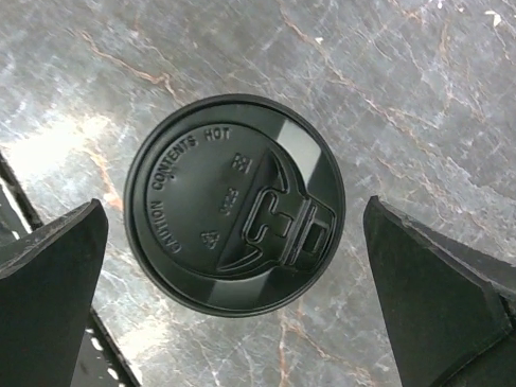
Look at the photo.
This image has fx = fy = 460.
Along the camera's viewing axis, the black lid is 6.9 inches out.
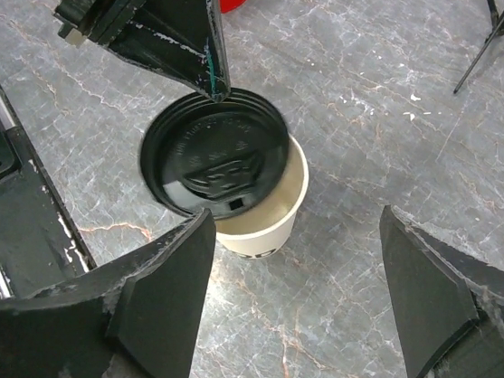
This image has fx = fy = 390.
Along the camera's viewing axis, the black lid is 9.9 inches out.
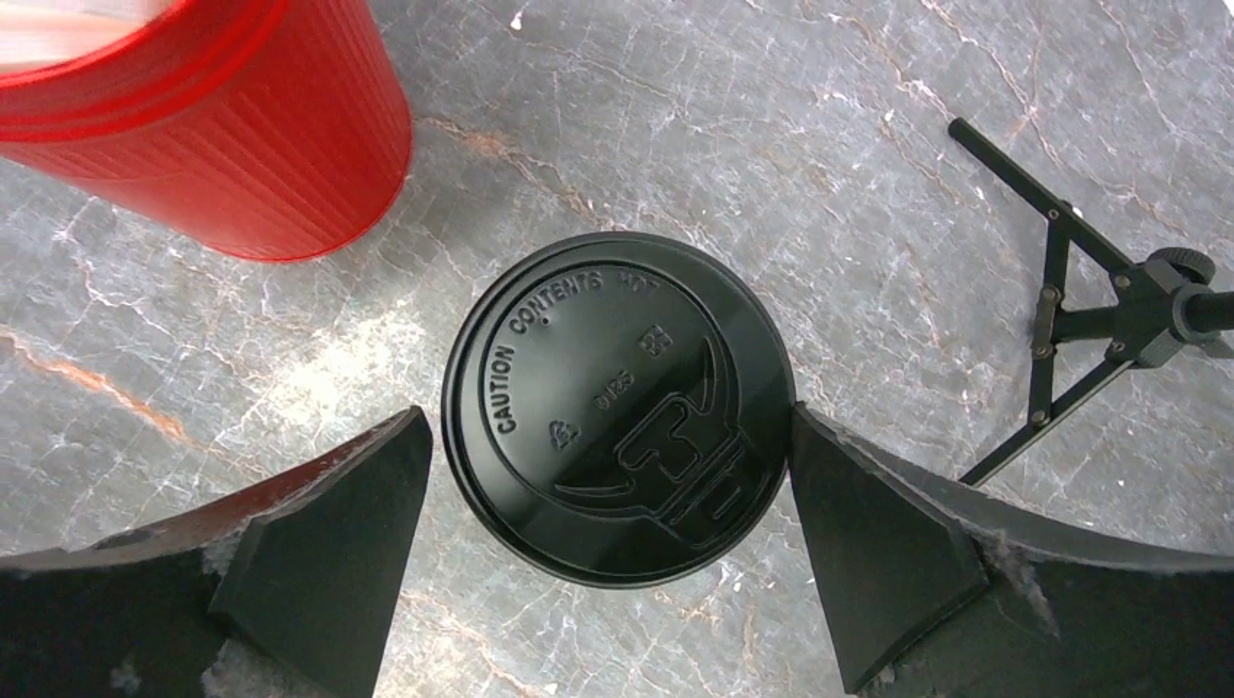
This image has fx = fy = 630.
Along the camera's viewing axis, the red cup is 5.5 inches out.
